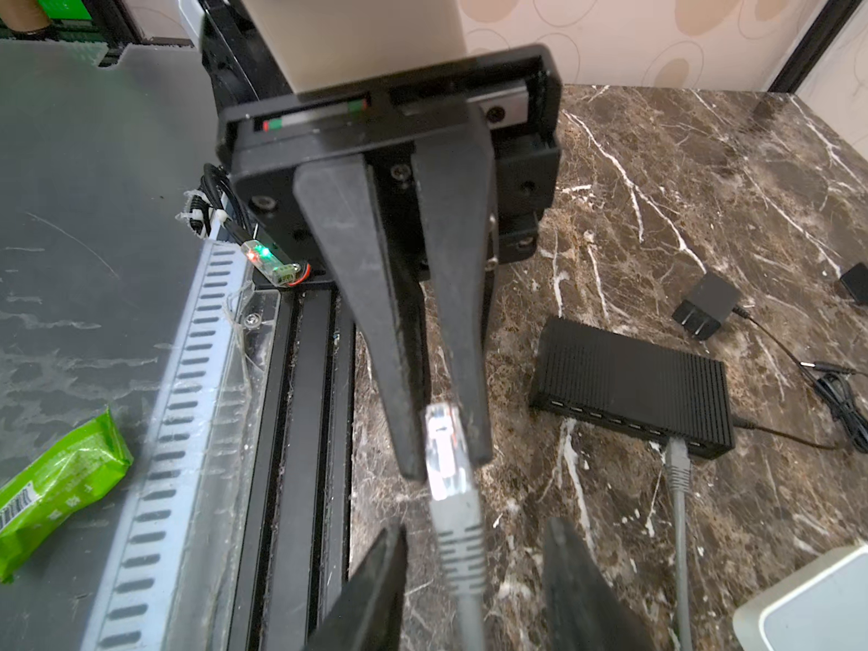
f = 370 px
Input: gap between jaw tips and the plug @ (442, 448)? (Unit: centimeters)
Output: 2 cm
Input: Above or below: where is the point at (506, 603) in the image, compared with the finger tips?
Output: below
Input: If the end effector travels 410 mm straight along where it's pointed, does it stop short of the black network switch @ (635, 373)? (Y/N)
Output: N
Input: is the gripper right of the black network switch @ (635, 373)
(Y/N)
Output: N
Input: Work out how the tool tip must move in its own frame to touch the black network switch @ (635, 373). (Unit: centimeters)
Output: 12 cm to the right, 7 cm down and 17 cm forward
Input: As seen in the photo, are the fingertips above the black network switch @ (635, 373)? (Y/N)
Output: N
